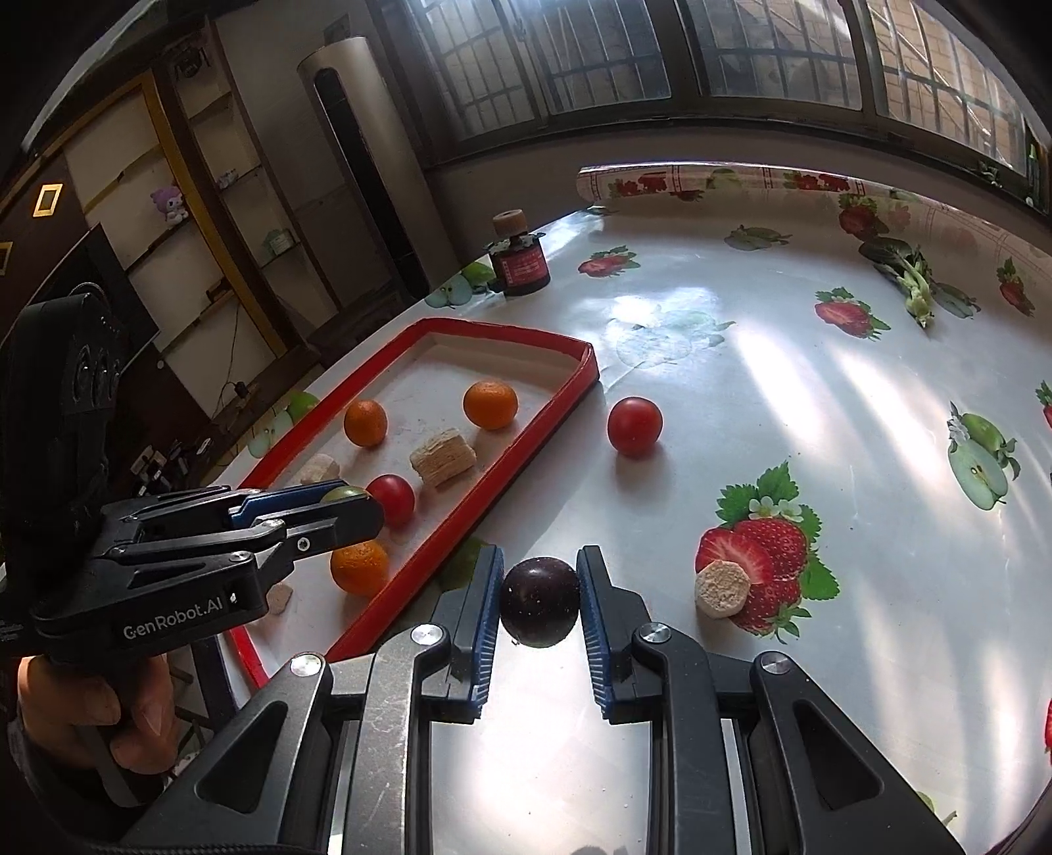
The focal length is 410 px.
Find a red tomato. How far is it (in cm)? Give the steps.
Location: (633, 425)
Opposite edges: (635, 397), (635, 456)
Span in pixels = 456 - 397 = 59 px
True span: about 3.3 cm
Depth = focal length * true span / span in pixels = 410 * 3.3 / 59 = 22.9 cm
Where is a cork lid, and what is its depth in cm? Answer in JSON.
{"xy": [509, 223], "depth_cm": 37.1}
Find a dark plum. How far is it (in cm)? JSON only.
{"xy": [538, 595], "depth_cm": 10.8}
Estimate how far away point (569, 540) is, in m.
0.208
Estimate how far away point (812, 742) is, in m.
0.046
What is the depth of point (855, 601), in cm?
13.7
